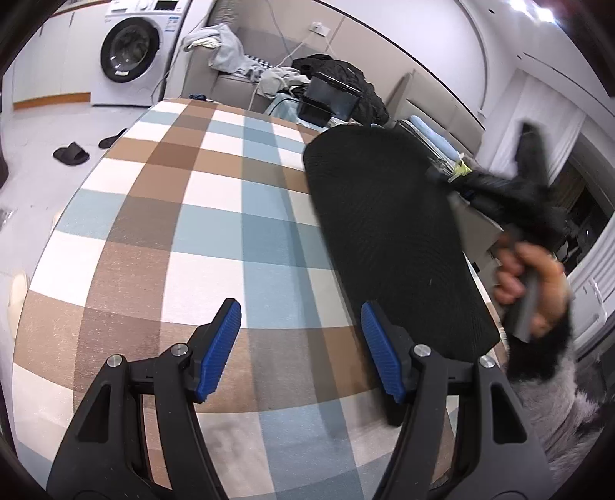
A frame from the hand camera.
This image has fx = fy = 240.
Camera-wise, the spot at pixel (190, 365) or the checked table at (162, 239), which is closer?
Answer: the spot at pixel (190, 365)
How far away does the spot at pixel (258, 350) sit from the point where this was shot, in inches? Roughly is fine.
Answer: 7in
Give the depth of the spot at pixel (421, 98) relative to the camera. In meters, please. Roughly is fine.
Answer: 2.20m
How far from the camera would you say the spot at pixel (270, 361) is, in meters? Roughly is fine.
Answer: 0.18m
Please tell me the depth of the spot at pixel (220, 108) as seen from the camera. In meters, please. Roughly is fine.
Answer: 0.52m
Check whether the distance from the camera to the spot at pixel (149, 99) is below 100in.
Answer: yes
